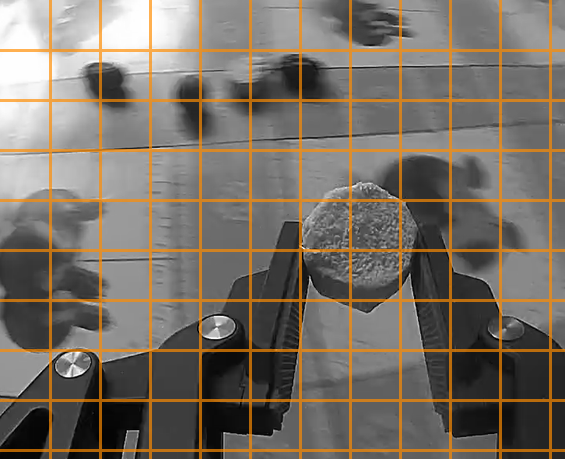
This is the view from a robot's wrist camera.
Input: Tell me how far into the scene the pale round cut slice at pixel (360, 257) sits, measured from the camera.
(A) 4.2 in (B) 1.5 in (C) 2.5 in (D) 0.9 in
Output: (A) 4.2 in
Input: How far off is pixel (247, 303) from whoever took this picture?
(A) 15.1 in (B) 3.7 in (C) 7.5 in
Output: (B) 3.7 in
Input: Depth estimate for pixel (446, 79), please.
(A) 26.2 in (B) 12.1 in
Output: (B) 12.1 in
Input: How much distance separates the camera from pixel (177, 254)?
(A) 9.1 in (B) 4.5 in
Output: (A) 9.1 in
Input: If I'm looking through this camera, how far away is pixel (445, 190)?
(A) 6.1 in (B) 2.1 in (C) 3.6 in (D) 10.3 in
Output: (D) 10.3 in
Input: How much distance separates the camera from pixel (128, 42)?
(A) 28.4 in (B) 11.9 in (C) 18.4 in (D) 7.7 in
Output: (B) 11.9 in
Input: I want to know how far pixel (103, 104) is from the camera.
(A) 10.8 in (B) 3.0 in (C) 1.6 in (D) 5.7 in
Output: (A) 10.8 in
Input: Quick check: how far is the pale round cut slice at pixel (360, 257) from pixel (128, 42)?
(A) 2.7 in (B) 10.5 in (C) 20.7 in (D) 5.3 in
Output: (B) 10.5 in
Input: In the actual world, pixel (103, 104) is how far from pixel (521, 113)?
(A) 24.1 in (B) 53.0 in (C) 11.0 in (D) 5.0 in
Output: (C) 11.0 in
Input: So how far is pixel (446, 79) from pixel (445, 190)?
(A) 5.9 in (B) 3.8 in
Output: (B) 3.8 in
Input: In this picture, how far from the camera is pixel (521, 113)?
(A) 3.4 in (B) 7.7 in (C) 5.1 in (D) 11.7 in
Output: (D) 11.7 in
